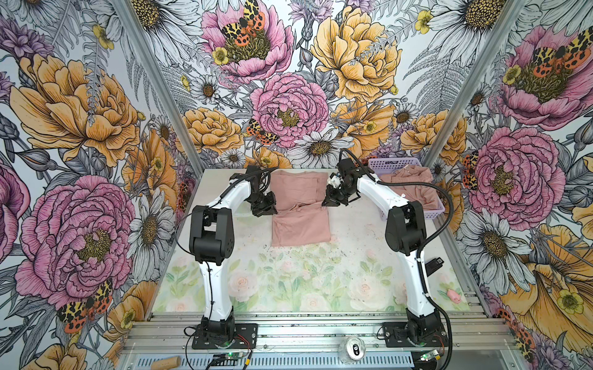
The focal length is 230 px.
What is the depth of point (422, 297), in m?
0.65
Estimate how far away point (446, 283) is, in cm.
86.8
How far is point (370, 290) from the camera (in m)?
0.84
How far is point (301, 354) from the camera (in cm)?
73.2
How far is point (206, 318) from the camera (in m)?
0.64
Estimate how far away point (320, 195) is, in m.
1.12
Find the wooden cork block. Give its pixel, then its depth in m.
(176, 360), 0.694 m
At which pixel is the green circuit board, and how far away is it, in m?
(232, 355), 0.719 m
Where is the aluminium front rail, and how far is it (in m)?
(322, 335), 0.771 m
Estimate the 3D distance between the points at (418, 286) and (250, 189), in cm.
56.3
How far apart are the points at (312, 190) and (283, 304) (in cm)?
52.4
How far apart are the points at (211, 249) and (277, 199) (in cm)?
56.6
